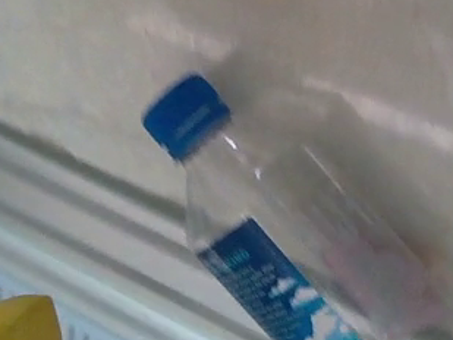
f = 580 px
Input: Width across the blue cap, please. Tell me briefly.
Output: Roughly 0.029m.
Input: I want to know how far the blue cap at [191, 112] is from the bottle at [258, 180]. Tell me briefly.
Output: I'd say 0.060m.
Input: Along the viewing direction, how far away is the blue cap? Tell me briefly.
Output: I'd estimate 0.212m.
